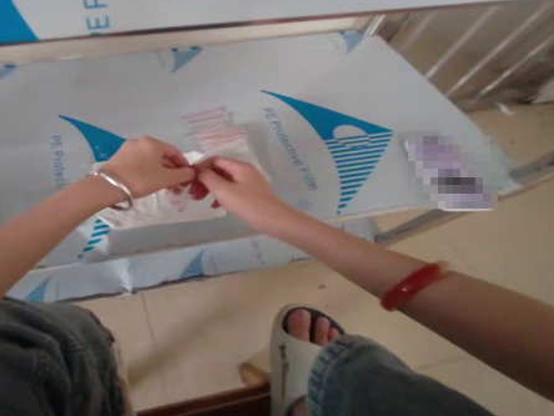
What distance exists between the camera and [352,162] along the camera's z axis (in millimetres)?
646

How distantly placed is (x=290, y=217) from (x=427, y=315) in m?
0.120

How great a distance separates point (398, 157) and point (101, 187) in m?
0.493

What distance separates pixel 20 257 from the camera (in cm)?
25.2

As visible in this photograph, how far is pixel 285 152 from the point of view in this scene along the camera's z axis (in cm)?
62.6

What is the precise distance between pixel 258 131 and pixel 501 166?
13.97 inches

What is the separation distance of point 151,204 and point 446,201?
41.2cm

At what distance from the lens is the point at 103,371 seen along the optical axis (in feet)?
1.739

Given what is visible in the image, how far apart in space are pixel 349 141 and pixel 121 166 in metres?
0.428

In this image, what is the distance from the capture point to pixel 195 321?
955 millimetres

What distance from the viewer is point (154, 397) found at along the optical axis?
85.5cm

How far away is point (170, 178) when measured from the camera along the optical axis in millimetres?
344

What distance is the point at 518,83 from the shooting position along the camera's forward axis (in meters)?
1.556

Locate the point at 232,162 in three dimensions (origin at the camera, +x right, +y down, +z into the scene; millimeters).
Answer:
(-42, -59, 397)

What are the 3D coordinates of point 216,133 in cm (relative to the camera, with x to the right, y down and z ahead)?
(-8.5, -14.5, 58.7)

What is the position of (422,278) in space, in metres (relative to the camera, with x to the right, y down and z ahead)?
(0.093, 0.059, 0.327)

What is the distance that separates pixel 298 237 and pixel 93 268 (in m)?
0.671

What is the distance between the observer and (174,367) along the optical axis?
0.903 m
